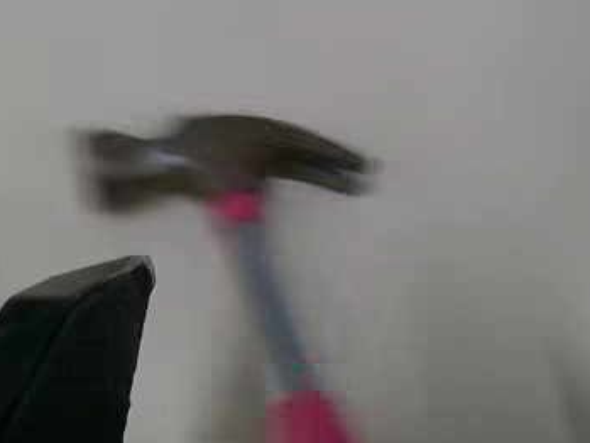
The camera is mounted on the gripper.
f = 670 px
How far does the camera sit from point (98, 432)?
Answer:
~8.1 cm
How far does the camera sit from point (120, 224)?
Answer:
~17.1 cm
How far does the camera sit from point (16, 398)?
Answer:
~6.2 cm
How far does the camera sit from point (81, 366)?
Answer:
~7.5 cm
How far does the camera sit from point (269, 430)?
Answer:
~14.8 cm
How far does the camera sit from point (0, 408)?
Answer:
~6.1 cm
